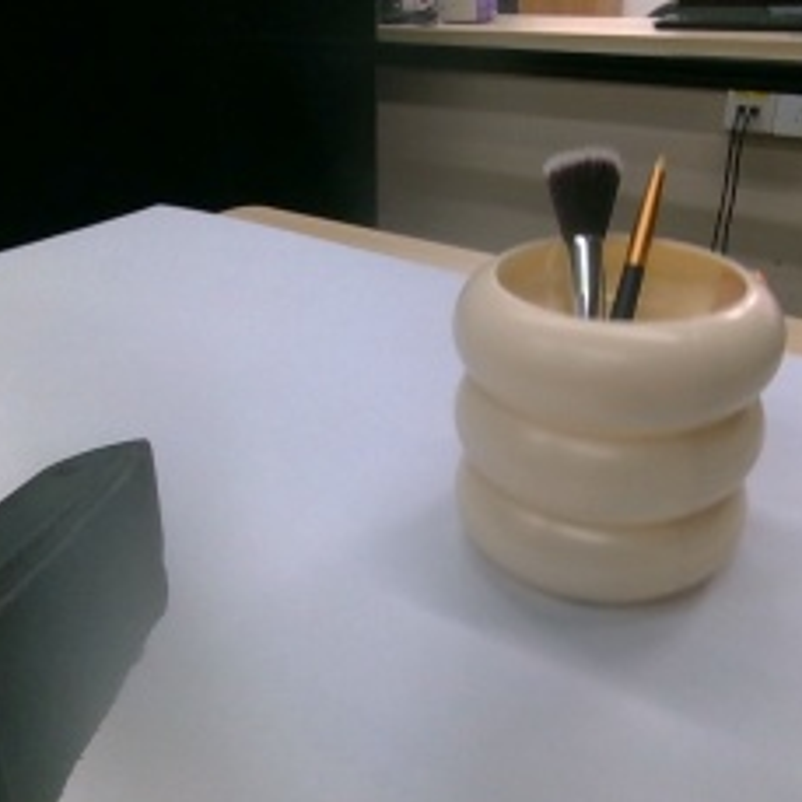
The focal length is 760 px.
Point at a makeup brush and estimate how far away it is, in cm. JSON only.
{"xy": [583, 211], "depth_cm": 25.9}
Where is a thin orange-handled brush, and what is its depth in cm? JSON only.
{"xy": [639, 232], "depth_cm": 26.5}
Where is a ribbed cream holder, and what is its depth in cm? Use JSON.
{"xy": [618, 432], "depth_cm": 21.5}
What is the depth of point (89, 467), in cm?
8.2
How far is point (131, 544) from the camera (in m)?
0.082
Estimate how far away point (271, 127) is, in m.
1.385
